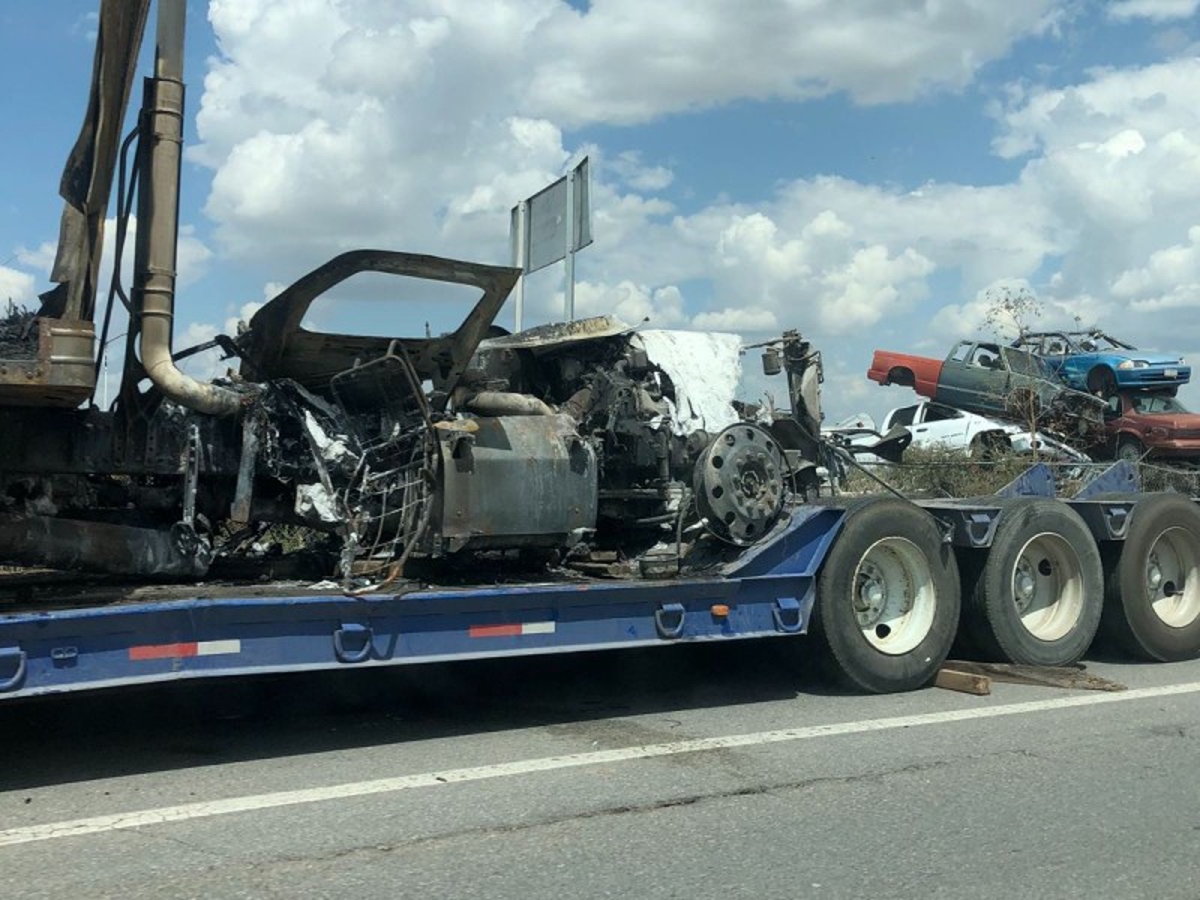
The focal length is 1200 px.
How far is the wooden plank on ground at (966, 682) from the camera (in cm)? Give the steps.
Opposite edges: (935, 677), (991, 688)
Real size ≈ 35.9 cm
Size in the image = √((991 − 935)² + (688 − 677)²) = 57 px
Depth = focal length × real size ÷ size in the image = 1200 × 35.9 ÷ 57 = 755.8 cm
